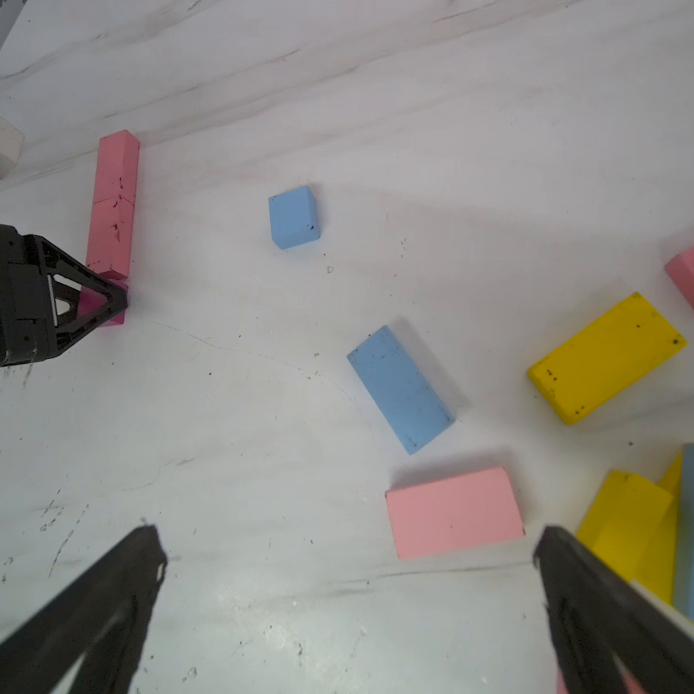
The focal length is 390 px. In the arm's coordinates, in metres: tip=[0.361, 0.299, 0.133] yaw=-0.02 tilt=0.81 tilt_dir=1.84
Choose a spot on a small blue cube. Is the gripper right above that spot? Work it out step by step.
Small blue cube: at (294, 225)
Where the gripper would land: (408, 509)
Offset right in the image ≈ -0.066 m
Offset up in the image ≈ 0.157 m
Image right, in the arm's axes = (cos(yaw), sin(yaw)) = (cos(-0.02), sin(-0.02)) = (1.000, -0.020)
Image up, in the arm's axes = (-sin(yaw), cos(yaw)) = (0.020, 1.000)
Move = offset right · image right + offset up · image up = -0.066 · (1.000, -0.020) + 0.157 · (0.020, 1.000) = (-0.063, 0.158) m
Target = tip + move = (0.361, 0.299) + (-0.063, 0.158) = (0.298, 0.457) m
Length of the move = √((-0.063)² + 0.158²) = 0.170 m
Lined up (within 0.02 m)? 0.170 ≥ 0.02, so no
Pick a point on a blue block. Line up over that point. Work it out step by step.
Blue block: at (417, 415)
Where the gripper would land: (408, 509)
Offset right in the image ≈ 0.007 m
Offset up in the image ≈ 0.043 m
Image right, in the arm's axes = (cos(yaw), sin(yaw)) = (cos(-0.02), sin(-0.02)) = (1.000, -0.020)
Image up, in the arm's axes = (-sin(yaw), cos(yaw)) = (0.020, 1.000)
Move = offset right · image right + offset up · image up = 0.007 · (1.000, -0.020) + 0.043 · (0.020, 1.000) = (0.008, 0.043) m
Target = tip + move = (0.361, 0.299) + (0.008, 0.043) = (0.369, 0.342) m
Length of the move = √(0.008² + 0.043²) = 0.044 m
Lined up to begin with (within 0.02 m)? 0.044 ≥ 0.02, so no
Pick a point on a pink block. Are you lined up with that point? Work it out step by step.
Pink block: at (460, 512)
Where the gripper would land: (408, 509)
Offset right in the image ≈ 0.025 m
Offset up in the image ≈ 0.000 m
Image right, in the arm's axes = (cos(yaw), sin(yaw)) = (cos(-0.02), sin(-0.02)) = (1.000, -0.020)
Image up, in the arm's axes = (-sin(yaw), cos(yaw)) = (0.020, 1.000)
Move = offset right · image right + offset up · image up = 0.025 · (1.000, -0.020) + 0.000 · (0.020, 1.000) = (0.025, -0.001) m
Target = tip + move = (0.361, 0.299) + (0.025, -0.001) = (0.386, 0.298) m
Length of the move = √(0.025² + (-0.001)²) = 0.025 m
Lined up (within 0.02 m)? 0.025 ≥ 0.02, so no
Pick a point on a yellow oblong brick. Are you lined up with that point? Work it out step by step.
Yellow oblong brick: at (630, 340)
Where the gripper would land: (408, 509)
Offset right in the image ≈ 0.107 m
Offset up in the image ≈ 0.072 m
Image right, in the arm's axes = (cos(yaw), sin(yaw)) = (cos(-0.02), sin(-0.02)) = (1.000, -0.020)
Image up, in the arm's axes = (-sin(yaw), cos(yaw)) = (0.020, 1.000)
Move = offset right · image right + offset up · image up = 0.107 · (1.000, -0.020) + 0.072 · (0.020, 1.000) = (0.108, 0.070) m
Target = tip + move = (0.361, 0.299) + (0.108, 0.070) = (0.469, 0.369) m
Length of the move = √(0.108² + 0.070²) = 0.129 m
Lined up (within 0.02 m)? 0.129 ≥ 0.02, so no
